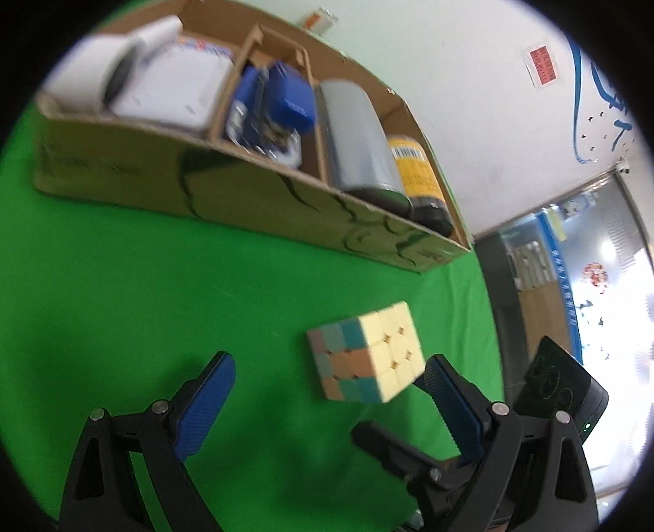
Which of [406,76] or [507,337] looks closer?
[406,76]

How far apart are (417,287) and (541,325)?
6.901 ft

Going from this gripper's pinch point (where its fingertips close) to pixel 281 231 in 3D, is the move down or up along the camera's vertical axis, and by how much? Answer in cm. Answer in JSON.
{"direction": "up", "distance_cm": 7.2}

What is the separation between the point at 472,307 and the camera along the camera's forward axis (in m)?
0.423

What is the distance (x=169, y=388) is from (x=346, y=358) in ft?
0.354

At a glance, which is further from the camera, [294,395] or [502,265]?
[502,265]

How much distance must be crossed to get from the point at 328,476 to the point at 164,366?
14.2cm

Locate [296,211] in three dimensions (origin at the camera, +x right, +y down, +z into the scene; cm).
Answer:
(-2.0, -4.6, 15.8)

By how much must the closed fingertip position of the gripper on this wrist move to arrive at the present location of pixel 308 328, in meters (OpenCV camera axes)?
(-0.014, -0.001, 0.053)

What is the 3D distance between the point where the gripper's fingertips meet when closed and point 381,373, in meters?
0.037

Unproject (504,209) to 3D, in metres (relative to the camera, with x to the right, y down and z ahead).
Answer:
(1.428, -0.588, 1.612)

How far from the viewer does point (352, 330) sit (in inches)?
5.76

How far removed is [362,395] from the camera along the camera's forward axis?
0.473 ft

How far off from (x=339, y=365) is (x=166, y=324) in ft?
0.358

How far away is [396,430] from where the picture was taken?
0.208m

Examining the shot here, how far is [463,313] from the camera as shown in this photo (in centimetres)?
38.1

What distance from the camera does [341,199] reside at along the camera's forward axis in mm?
147

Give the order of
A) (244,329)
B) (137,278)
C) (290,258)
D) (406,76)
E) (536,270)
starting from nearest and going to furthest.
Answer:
(137,278) < (244,329) < (290,258) < (406,76) < (536,270)

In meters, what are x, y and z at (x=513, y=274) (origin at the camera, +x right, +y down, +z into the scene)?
(1.640, -0.069, 1.789)

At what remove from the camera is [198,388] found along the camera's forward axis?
0.079 meters

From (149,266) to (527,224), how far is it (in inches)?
98.25

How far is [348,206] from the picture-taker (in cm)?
15.6

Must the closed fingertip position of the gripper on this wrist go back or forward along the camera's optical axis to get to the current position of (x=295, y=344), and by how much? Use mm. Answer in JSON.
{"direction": "forward", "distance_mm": 42}

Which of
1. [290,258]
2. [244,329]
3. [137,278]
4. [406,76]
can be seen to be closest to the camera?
[137,278]

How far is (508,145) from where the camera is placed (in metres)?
1.000

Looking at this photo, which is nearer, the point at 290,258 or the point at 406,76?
the point at 290,258

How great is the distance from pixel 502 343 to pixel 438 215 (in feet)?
7.362
